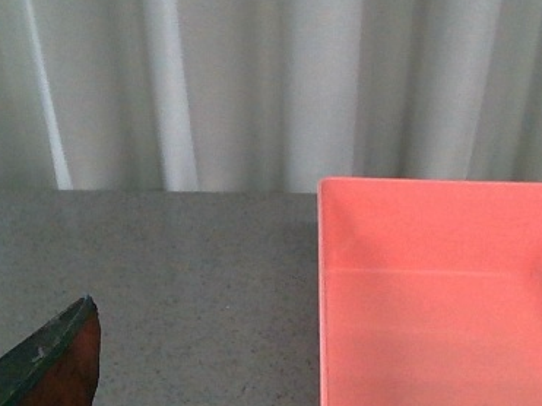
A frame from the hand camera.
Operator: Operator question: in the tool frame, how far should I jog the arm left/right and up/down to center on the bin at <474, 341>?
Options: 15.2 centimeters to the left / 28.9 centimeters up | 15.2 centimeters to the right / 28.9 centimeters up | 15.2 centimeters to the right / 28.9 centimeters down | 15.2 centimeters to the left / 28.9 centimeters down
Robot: 15.2 centimeters to the right / 28.9 centimeters down
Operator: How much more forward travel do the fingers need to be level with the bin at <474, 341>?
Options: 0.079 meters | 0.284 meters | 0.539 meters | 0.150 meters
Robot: 0.284 meters
